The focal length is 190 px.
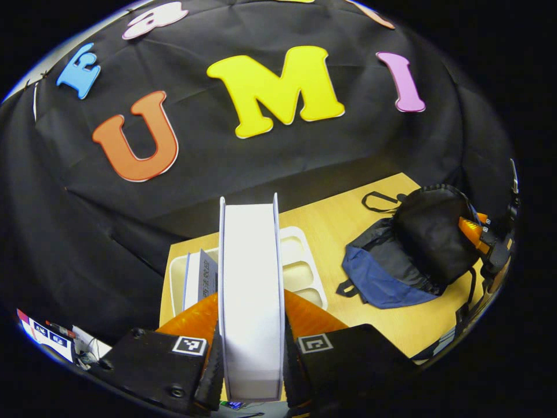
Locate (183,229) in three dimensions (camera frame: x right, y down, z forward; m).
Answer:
(-0.369, 0.091, 0.655)

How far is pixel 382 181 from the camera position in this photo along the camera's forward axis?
2.370 ft

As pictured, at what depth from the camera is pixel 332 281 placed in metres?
0.457

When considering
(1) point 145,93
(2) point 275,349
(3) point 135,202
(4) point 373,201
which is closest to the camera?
(2) point 275,349

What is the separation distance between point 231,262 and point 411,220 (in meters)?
0.486

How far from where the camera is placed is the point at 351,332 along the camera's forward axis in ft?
0.211

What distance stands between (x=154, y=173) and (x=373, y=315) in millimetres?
775

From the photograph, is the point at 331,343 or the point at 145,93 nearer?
the point at 331,343

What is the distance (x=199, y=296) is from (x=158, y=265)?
0.725 metres

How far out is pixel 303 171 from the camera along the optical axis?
59.7cm

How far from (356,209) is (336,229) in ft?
0.405

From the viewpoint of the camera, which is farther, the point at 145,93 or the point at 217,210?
the point at 217,210

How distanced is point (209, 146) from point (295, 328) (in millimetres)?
530

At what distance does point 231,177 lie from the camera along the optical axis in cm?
55.9

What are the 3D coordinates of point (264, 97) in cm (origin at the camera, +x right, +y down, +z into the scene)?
(-2.7, -34.0, 41.8)

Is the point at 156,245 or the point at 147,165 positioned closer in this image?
the point at 147,165

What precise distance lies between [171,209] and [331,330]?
2.118 ft

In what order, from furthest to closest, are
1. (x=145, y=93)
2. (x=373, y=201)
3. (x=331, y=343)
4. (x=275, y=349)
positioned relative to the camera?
(x=373, y=201)
(x=145, y=93)
(x=275, y=349)
(x=331, y=343)

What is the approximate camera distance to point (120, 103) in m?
0.305

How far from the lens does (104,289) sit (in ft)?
1.568

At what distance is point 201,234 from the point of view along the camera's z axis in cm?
69.5

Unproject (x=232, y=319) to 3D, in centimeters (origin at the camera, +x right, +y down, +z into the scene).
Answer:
(-2.4, 7.4, 8.9)

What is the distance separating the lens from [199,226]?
66.2 cm
